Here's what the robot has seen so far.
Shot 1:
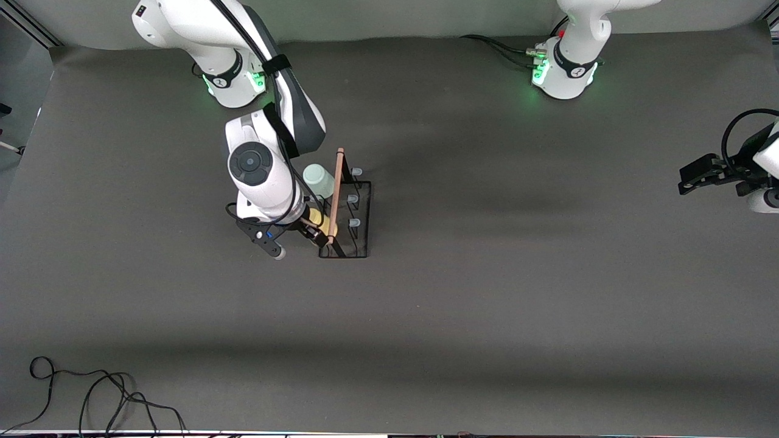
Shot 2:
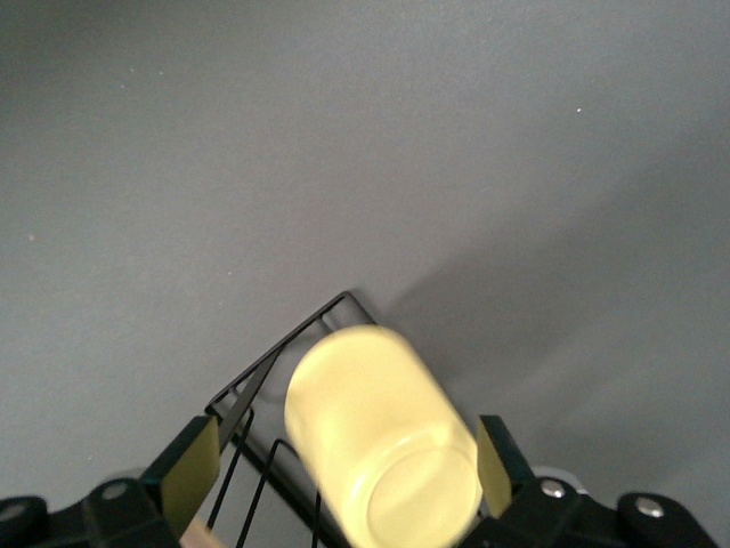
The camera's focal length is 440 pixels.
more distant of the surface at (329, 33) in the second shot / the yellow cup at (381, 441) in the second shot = the surface at (329, 33) in the second shot
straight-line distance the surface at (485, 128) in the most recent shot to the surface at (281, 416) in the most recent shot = 0.240 metres
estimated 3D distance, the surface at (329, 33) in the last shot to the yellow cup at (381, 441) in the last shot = 0.243 metres
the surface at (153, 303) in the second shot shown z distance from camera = 0.300 metres
